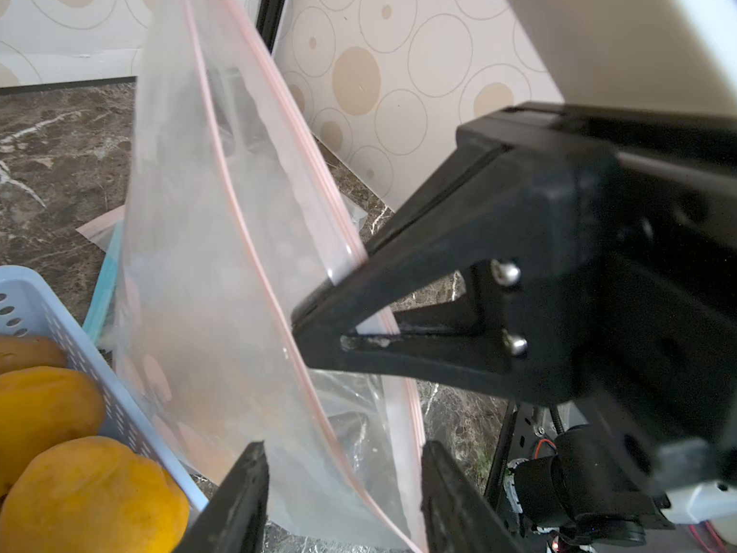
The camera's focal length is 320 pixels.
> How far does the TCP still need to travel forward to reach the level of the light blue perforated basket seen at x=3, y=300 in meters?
The light blue perforated basket: 0.126 m.
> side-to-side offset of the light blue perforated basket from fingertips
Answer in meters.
From here, 0.231 m left.
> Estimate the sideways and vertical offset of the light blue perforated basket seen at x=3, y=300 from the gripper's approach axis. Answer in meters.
It's 0.231 m left and 0.024 m down in the gripper's frame.
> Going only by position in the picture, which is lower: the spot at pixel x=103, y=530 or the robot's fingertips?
In the picture, the spot at pixel x=103, y=530 appears lower than the robot's fingertips.
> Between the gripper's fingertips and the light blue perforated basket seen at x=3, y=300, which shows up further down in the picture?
In the picture, the gripper's fingertips appear further down.
